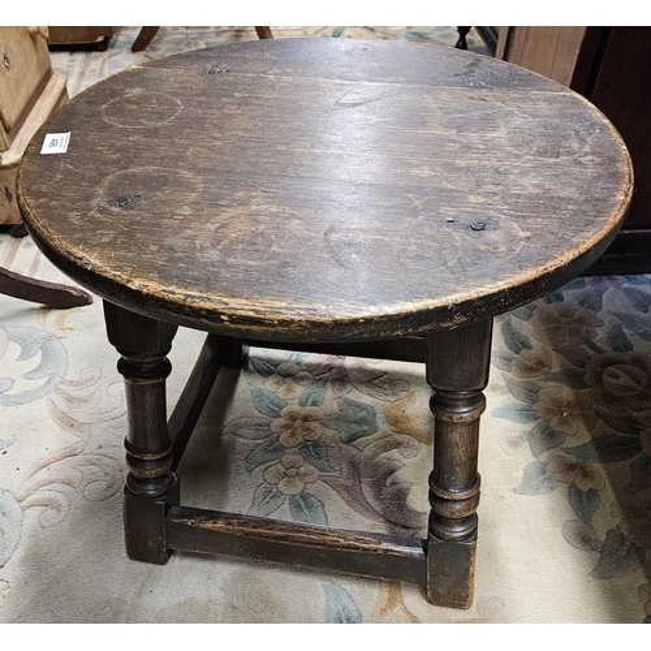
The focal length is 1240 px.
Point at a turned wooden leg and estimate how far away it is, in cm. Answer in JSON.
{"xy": [455, 458], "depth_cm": 155.2}
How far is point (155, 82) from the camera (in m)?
1.735
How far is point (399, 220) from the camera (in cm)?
142.5
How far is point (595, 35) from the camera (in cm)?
206.5
